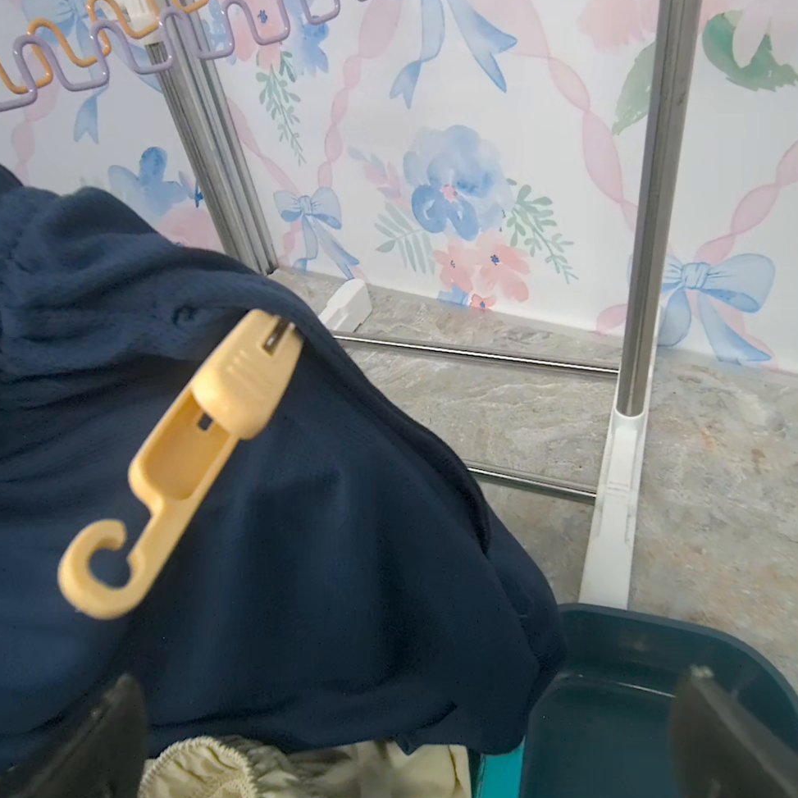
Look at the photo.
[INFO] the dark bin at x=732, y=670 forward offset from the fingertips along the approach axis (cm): 17
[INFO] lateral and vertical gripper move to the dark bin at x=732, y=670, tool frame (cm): 19 to the right, then 21 down
